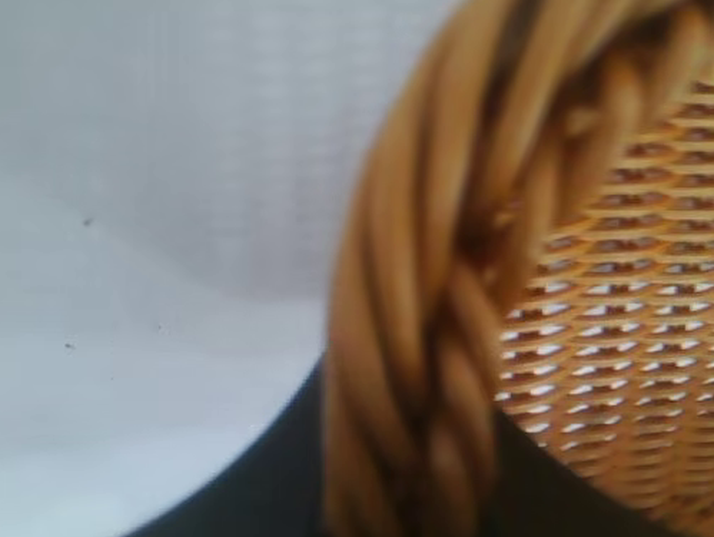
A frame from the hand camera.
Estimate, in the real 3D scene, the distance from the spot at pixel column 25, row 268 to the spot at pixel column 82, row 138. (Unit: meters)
Approx. 0.036 meters
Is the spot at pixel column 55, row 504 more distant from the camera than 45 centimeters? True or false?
False
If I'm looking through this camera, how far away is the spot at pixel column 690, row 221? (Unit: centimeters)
Approx. 18.1 centimeters
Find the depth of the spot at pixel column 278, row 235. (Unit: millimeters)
Approx. 204 millimeters
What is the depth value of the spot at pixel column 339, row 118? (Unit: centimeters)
Approx. 19.5 centimeters
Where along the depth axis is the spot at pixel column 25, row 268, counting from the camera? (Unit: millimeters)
Approx. 189 millimeters
